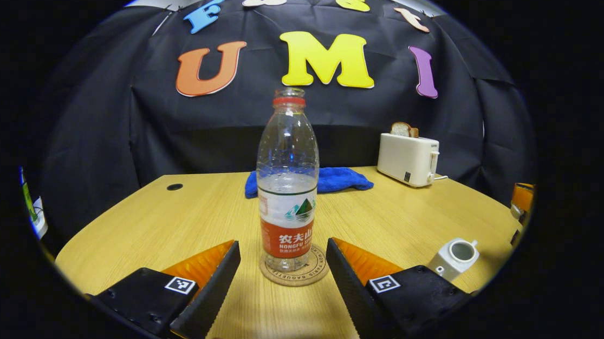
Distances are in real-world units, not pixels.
distance from the spot at (318, 87) to the spot at (408, 208)	477 millimetres
depth of the spot at (154, 266)	124 millimetres
farther item, the spot at (150, 239) vs the spot at (270, 106)	the spot at (270, 106)
closest to lens, the spot at (318, 87) or the spot at (408, 208)	the spot at (408, 208)
camera depth of the spot at (180, 72)	422 millimetres
depth of the spot at (230, 218)	275 millimetres
the spot at (230, 218) to the spot at (150, 239) dist	153 millimetres
